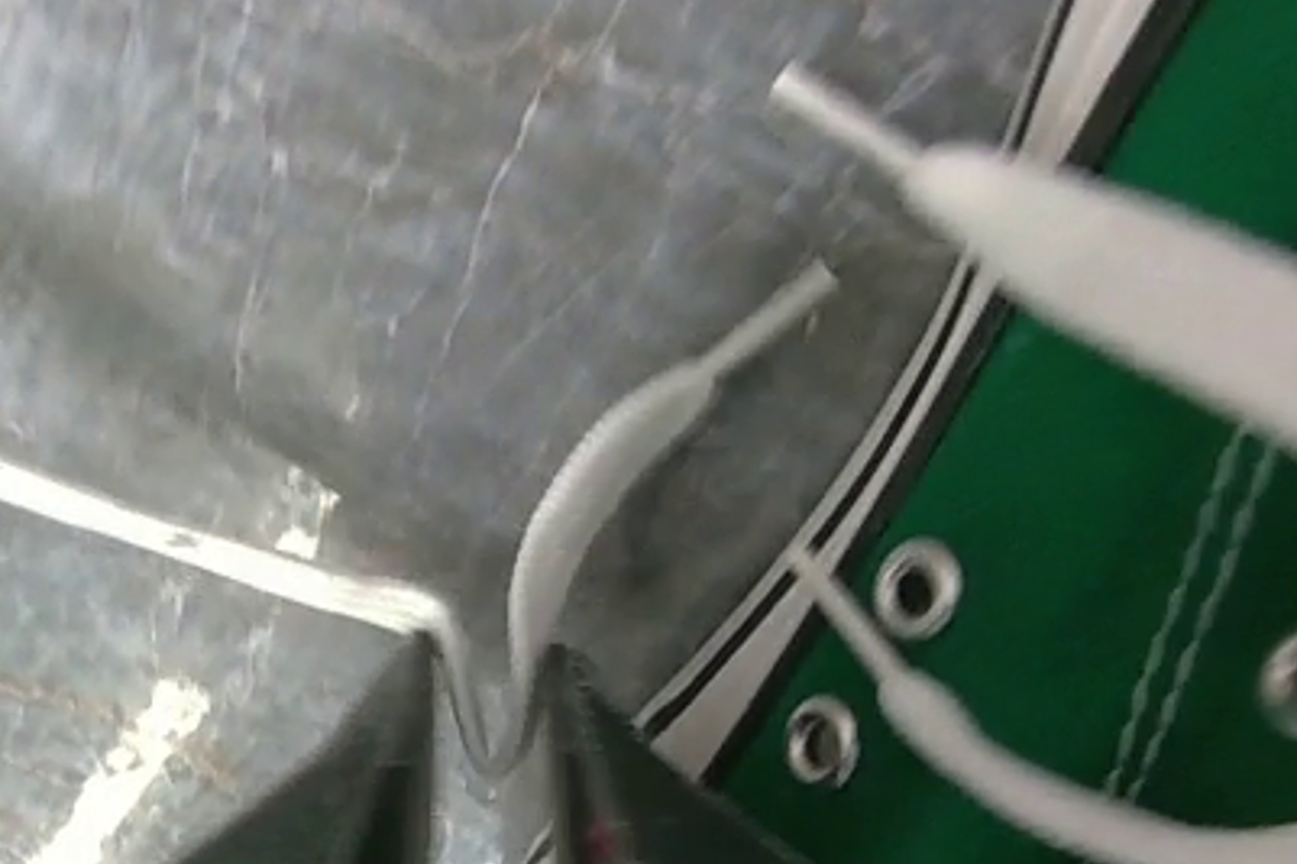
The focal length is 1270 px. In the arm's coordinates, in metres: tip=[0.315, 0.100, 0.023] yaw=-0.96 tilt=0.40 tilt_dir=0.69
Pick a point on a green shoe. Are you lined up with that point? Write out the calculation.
Green shoe: at (1295, 53)
Going straight down, the gripper lands at: (496, 622)
Offset right in the image ≈ 0.059 m
Offset up in the image ≈ 0.074 m
Image right, in the arm's axes = (cos(yaw), sin(yaw)) = (cos(-0.96), sin(-0.96)) = (0.574, -0.819)
Image up, in the arm's axes = (-sin(yaw), cos(yaw)) = (0.819, 0.574)
Move = offset right × image right + offset up × image up = 0.059 × (0.574, -0.819) + 0.074 × (0.819, 0.574) = (0.094, -0.006) m
Goal = tip + move = (0.315, 0.100) + (0.094, -0.006) = (0.409, 0.094) m
Distance to move = √(0.094² + (-0.006)²) = 0.094 m
Lined up (within 0.02 m)? 0.094 ≥ 0.02, so no
